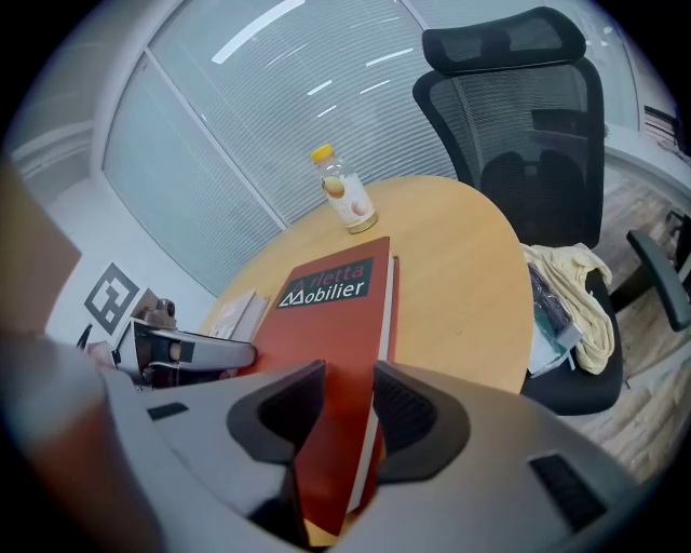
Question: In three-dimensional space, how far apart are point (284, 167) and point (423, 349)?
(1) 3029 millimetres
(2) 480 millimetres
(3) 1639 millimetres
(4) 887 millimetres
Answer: (4) 887 millimetres

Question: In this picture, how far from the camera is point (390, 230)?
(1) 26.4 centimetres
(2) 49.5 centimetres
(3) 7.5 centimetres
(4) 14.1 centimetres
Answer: (1) 26.4 centimetres

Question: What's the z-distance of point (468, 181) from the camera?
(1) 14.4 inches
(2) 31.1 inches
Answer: (1) 14.4 inches

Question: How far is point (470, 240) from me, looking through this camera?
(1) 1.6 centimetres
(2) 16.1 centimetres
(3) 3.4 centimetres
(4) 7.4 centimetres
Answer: (2) 16.1 centimetres

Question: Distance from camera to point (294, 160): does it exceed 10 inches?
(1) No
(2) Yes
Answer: (2) Yes

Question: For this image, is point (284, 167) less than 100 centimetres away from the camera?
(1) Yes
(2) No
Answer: (1) Yes

